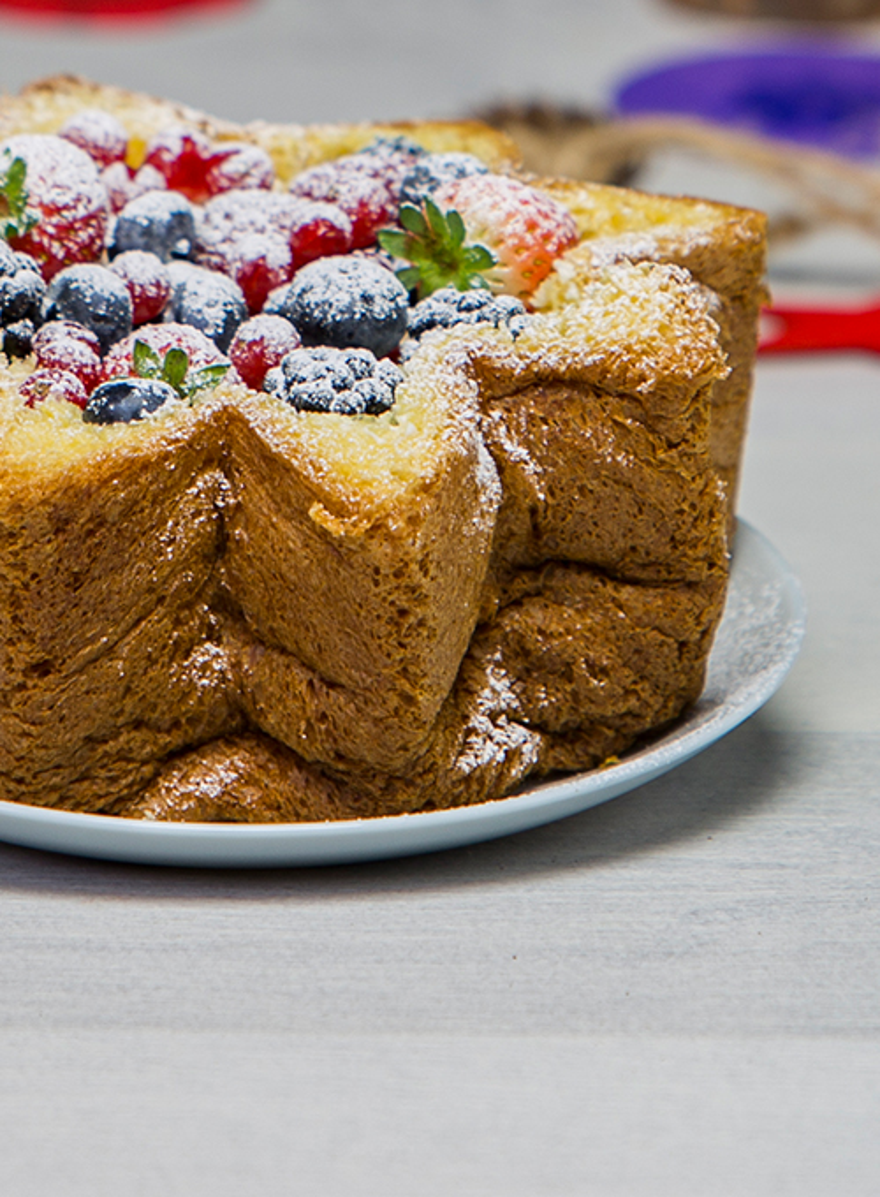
From the image, the width of the strawberry located at (511, 227) is estimated at 2.1 cm.
End to end, the blueberry located at (345, 305) spans about 2.0 cm.
